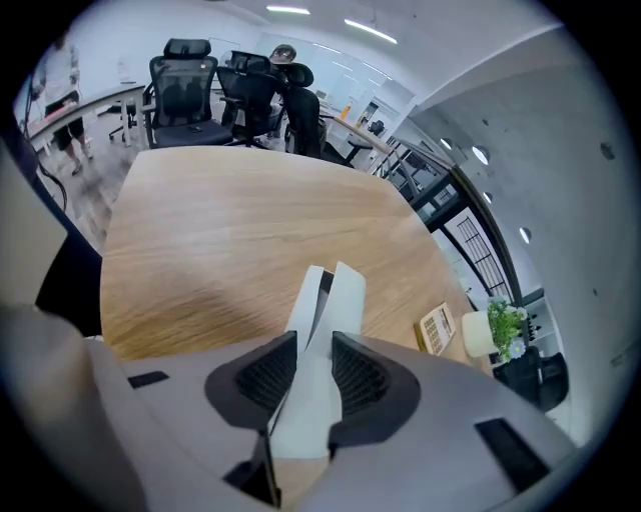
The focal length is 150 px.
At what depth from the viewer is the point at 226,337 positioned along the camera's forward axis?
0.348 ft

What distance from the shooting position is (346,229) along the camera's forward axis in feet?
0.826

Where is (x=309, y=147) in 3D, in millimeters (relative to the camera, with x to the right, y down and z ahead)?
(-57, -816, 962)

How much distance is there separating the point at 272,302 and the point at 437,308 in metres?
0.300

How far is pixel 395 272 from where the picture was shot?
0.257 m

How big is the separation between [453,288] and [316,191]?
0.485 metres

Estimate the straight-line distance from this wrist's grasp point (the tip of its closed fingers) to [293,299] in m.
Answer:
0.049

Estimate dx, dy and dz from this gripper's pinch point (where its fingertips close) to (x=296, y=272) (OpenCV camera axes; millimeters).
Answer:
(-17, -37, 62)

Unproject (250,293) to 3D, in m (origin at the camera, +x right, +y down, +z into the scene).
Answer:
(-0.063, 0.033, 0.134)

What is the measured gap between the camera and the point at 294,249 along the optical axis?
7.22 inches

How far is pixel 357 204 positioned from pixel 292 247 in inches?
8.27

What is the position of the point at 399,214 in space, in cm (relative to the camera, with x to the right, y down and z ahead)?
(25.0, -13.6, 42.3)

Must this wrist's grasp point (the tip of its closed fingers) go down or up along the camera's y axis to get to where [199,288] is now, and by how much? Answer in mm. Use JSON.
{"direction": "up", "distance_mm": 26}

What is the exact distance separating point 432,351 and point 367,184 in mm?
445

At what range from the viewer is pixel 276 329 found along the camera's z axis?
129mm

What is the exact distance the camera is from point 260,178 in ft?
0.722

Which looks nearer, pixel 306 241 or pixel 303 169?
pixel 306 241

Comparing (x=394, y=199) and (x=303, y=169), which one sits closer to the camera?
(x=303, y=169)

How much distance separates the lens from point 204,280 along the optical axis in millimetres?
119

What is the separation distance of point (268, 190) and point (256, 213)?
5.6cm

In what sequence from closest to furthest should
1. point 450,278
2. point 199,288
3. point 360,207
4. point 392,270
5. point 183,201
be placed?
point 199,288
point 183,201
point 392,270
point 360,207
point 450,278

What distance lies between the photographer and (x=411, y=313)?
0.729ft

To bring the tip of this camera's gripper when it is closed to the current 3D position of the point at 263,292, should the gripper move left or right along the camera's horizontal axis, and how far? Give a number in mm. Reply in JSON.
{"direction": "left", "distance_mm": 45}

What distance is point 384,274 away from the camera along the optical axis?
23.9 centimetres

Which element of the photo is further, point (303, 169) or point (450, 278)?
point (450, 278)

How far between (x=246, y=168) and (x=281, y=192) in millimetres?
77

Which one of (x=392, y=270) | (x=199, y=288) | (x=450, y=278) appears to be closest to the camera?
(x=199, y=288)
